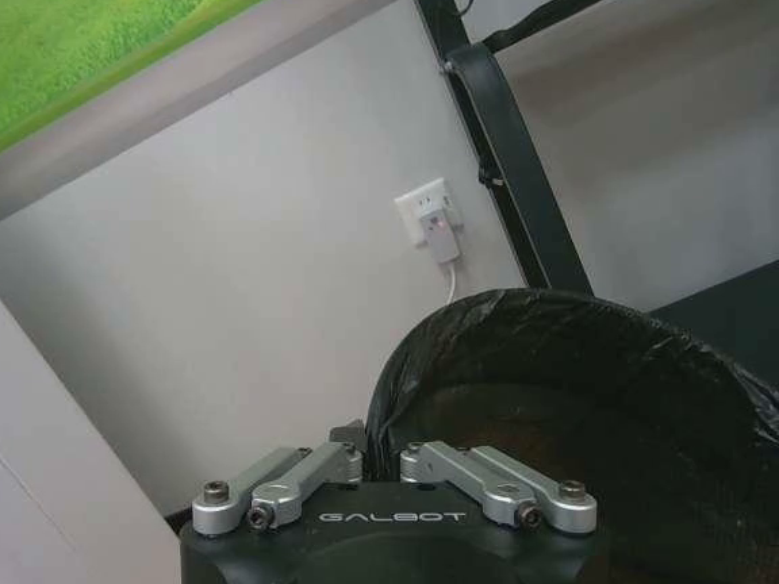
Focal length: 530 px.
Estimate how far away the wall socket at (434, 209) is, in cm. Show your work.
Physical span ≈ 8.3 cm
Endpoints: (405, 223), (452, 201)
Span in the image = √((452 − 405)² + (223 − 201)²) = 52 px
Distance = focal length × physical span / span in the image = 530 × 8.3 / 52 = 84.6 cm
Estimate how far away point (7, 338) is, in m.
0.67
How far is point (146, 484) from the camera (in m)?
1.04
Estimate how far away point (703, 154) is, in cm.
82.5
